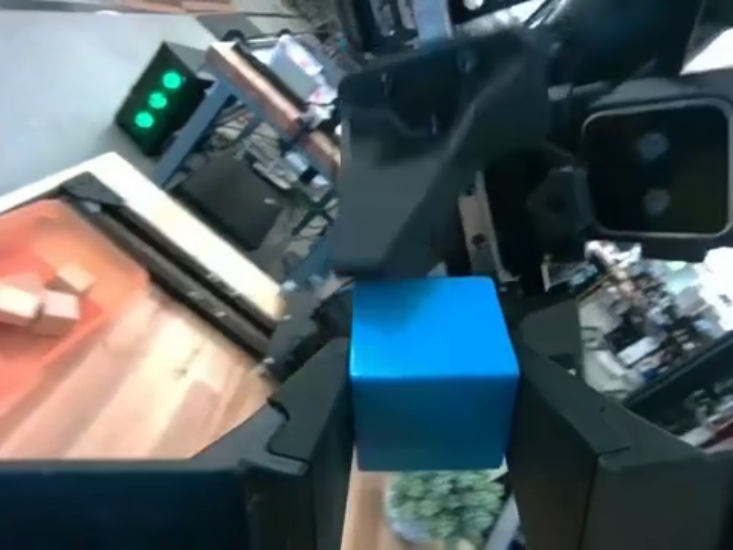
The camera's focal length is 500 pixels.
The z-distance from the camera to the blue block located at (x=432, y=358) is 8.7 centimeters.
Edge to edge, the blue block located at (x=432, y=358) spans 2.9 centimeters.
